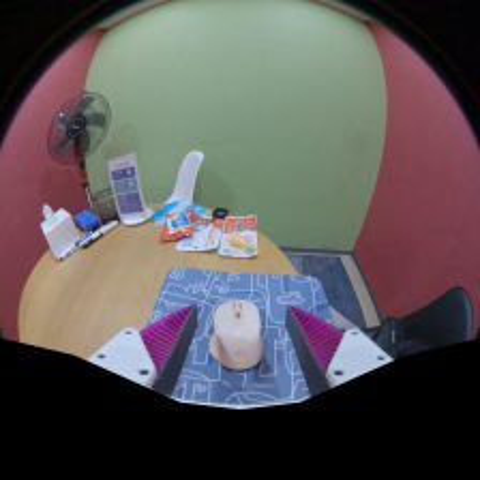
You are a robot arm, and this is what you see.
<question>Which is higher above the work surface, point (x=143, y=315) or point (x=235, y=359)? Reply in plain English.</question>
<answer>Point (x=235, y=359) is higher.</answer>
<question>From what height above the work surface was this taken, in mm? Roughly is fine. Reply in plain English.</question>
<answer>It's 262 mm up.</answer>
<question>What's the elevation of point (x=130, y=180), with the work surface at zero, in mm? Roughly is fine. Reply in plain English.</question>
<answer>It's 134 mm up.</answer>
